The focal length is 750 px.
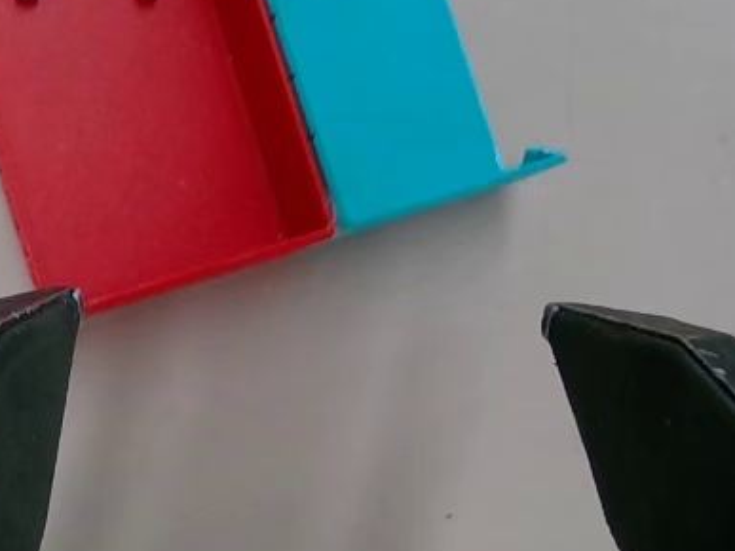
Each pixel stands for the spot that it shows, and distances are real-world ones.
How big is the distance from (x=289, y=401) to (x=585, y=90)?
142 millimetres

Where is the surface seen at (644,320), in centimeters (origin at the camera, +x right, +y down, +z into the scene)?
(3.2, 0.5, 9.2)

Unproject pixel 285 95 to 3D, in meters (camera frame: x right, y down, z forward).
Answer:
(-0.020, -0.045, 0.187)

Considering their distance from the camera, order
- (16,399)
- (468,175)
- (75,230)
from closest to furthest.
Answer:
(16,399), (75,230), (468,175)

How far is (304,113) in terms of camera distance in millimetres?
186

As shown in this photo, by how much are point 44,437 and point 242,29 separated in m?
0.14

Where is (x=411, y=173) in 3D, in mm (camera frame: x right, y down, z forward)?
(12, -29, 222)

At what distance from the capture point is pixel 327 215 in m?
0.18

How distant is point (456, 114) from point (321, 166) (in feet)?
0.20

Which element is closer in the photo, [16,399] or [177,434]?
[16,399]

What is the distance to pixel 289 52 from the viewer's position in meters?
0.19

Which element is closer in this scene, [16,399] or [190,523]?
[16,399]

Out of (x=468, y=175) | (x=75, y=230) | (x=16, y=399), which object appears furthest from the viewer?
(x=468, y=175)

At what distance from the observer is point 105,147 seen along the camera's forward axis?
18.9cm

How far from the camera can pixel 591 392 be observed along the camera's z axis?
0.10 m

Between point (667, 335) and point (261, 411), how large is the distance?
135 mm

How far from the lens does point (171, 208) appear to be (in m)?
0.19

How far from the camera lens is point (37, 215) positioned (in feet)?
0.59

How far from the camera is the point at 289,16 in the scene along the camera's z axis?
0.21 metres

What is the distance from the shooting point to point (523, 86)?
0.25 m

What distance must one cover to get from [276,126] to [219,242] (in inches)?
1.34

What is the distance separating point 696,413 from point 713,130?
0.23 metres
